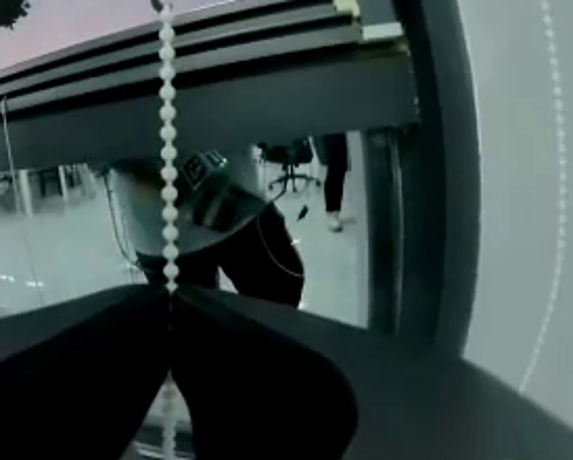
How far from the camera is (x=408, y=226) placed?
14.31 inches

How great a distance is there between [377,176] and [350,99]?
7.24 inches

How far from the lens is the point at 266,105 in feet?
0.878

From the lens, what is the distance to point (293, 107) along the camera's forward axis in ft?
0.884

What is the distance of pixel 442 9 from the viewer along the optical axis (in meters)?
0.204

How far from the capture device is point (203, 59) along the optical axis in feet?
0.782

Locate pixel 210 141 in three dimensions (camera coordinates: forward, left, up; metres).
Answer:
(0.278, 0.068, 0.080)

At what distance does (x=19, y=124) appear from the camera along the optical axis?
0.259 metres

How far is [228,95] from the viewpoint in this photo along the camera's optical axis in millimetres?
262

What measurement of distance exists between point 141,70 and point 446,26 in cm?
25.9

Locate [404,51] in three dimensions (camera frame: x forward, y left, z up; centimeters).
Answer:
(25.7, -11.3, 14.6)

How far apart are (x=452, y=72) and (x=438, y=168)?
2.96 inches

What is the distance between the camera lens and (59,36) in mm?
242

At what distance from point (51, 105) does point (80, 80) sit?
0.050 metres
